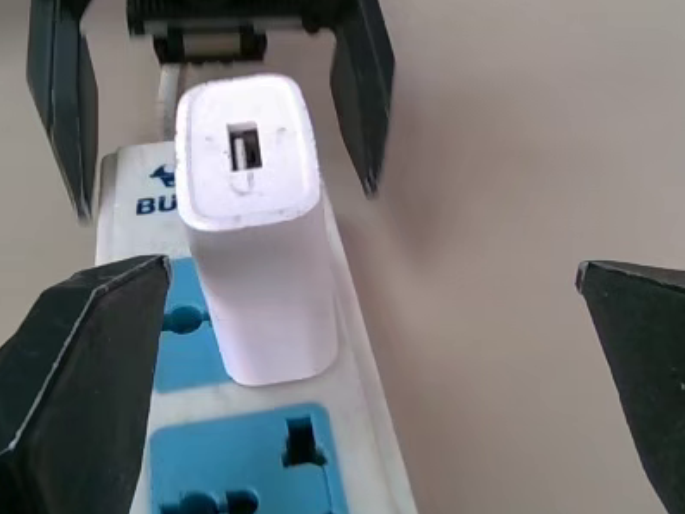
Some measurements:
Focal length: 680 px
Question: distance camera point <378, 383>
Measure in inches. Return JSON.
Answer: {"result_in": 6}

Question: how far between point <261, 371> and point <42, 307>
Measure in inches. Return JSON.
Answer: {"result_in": 3}

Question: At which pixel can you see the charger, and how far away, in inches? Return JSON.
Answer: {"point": [256, 216], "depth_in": 5}

